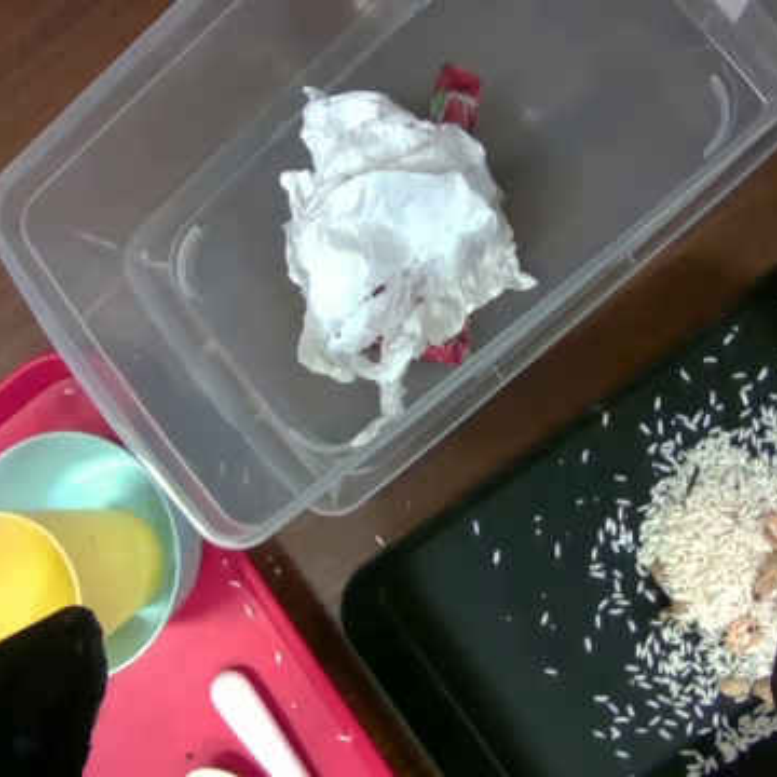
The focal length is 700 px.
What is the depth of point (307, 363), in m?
0.347
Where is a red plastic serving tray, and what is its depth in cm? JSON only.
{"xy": [165, 734], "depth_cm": 37.1}
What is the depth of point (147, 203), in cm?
35.7
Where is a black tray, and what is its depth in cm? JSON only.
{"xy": [452, 639], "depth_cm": 35.1}
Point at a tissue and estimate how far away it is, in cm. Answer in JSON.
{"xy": [398, 229], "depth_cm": 31.3}
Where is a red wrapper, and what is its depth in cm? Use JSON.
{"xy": [456, 83], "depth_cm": 32.1}
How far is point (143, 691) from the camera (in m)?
0.374
